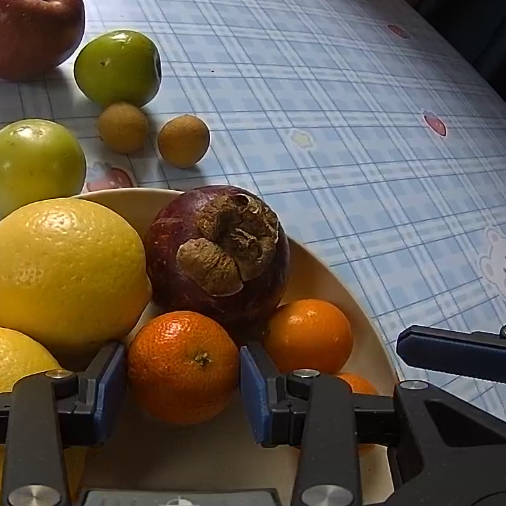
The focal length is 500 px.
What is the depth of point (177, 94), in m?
0.302
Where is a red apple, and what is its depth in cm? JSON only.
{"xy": [30, 15], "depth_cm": 23.1}
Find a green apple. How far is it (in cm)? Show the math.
Pixel: (118, 66)
Edges: (74, 68), (160, 68)
Size in the image = 160 - 74 = 86 px
True size: about 4.7 cm
Depth = focal length * true size / size in the image = 500 * 4.7 / 86 = 27.3 cm
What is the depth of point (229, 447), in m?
0.181
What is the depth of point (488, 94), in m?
0.471
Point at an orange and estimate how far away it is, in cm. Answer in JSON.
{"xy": [181, 358], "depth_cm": 13.5}
